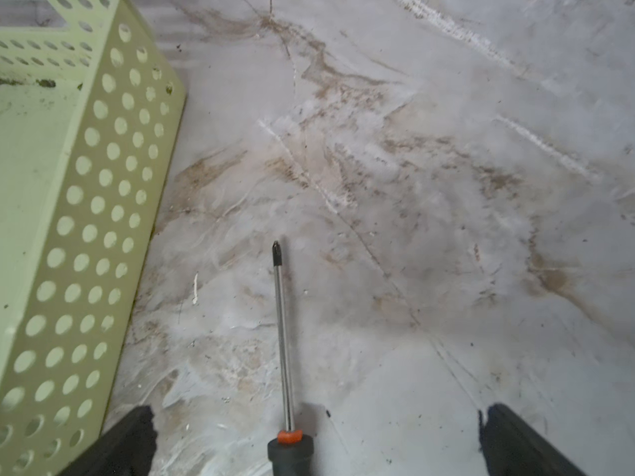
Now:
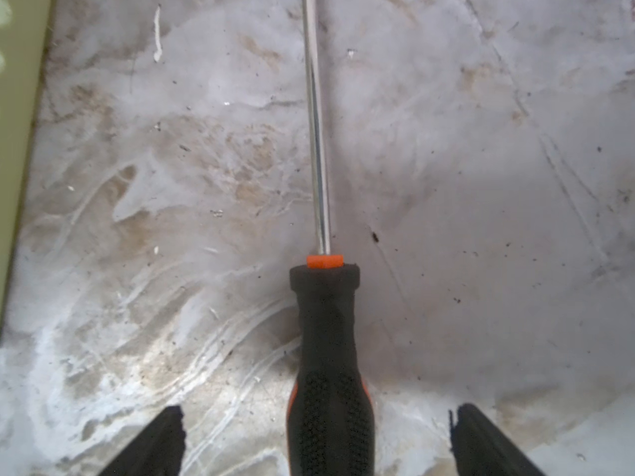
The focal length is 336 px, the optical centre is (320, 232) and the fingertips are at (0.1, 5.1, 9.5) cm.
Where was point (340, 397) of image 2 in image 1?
out of view
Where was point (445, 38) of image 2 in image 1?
[361, 279]
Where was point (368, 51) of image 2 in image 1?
[316, 290]
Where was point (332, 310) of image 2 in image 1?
[295, 474]
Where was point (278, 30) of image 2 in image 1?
[263, 281]
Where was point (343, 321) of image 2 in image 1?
out of view
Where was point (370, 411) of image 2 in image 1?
out of view
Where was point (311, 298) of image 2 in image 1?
[280, 464]
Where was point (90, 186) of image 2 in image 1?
[151, 384]
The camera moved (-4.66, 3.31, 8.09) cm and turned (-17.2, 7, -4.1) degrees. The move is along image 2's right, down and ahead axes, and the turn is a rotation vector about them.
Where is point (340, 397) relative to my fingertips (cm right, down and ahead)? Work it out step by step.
In image 1: out of view, so can't triangulate
Estimated depth ≈ 10.8 cm
Right of the camera ≈ 0.7 cm
Down from the camera ≈ 5.0 cm
From the fingertips = (right, down, depth) - fingertips = (0.7, 5.0, 10.8) - (0.1, 5.1, 9.5) = (0.6, -0.1, 1.3) cm
Between the fingers? maybe
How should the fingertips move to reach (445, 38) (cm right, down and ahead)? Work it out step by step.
In image 1: (361, 279)
Lens distortion: small, but non-square pixels can throw off triangulation
Estimated depth ≈ 12.6 cm
Right of the camera ≈ 4.7 cm
Down from the camera ≈ -6.8 cm
From the fingertips = (right, down, depth) - fingertips = (4.7, -6.8, 12.6) - (0.1, 5.1, 9.5) = (4.6, -11.9, 3.1) cm
Between the fingers? no
